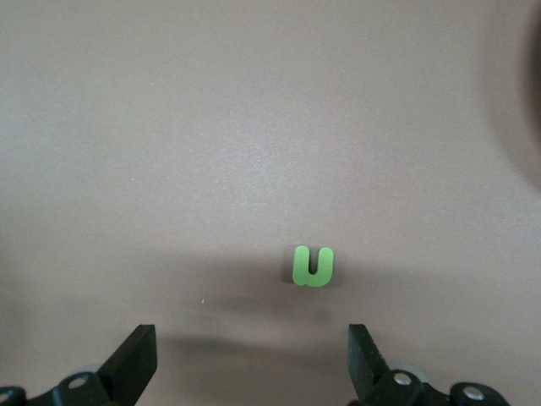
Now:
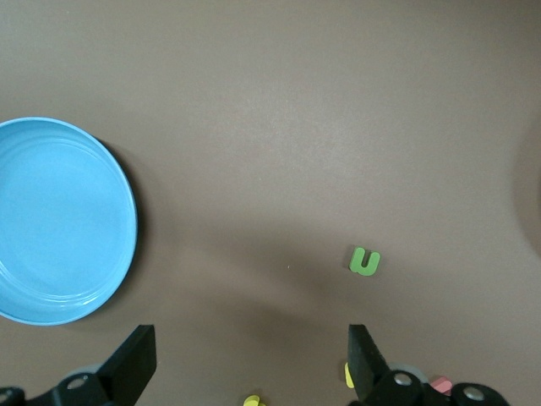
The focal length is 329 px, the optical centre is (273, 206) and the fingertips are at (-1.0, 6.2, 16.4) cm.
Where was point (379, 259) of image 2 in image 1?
[333, 257]
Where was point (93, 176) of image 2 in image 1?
out of view
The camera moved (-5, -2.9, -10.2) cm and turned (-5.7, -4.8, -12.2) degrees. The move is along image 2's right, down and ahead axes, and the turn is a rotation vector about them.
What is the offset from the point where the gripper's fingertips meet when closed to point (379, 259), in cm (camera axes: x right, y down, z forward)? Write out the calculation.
In image 1: (333, 257)
Lens distortion: small
Without the rotation = (333, 257) rotated by (5.7, 4.8, 12.2) degrees = (352, 239)
Disparity in x = 352 - 379 = -27 px
Pixels from centre = 352 - 273 = 79 px
Depth = (focal length * move right - pixels from centre * move ahead) / disparity = (329 * (-5) - 79 * (-10.2)) / (-27) = (-1645 - (-805.8)) / (-27) = -839.2 / (-27) = 31.1 cm
Right of the camera = (x - centre x) * depth / focal length = (379 - 273) * 31.1 / 329 = 10.0 cm
Down from the camera = (y - centre y) * depth / focal length = (259 - 206) * 31.1 / 329 = 5.0 cm
From the fingertips = (right, down, depth) - fingertips = (10.0, 5.0, 31.1) - (-1.0, 6.2, 16.4) = (11.0, -1.2, 14.7) cm
If I closed now, would that point be between the fingertips? no
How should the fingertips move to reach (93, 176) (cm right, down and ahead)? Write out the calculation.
In image 1: out of view, so can't triangulate
Depth ~ 31.9 cm
Right of the camera ~ -17.6 cm
Down from the camera ~ -3.0 cm
From the fingertips = (right, down, depth) - fingertips = (-17.6, -3.0, 31.9) - (-1.0, 6.2, 16.4) = (-16.6, -9.2, 15.5) cm
If I closed now, would that point be between the fingertips? no
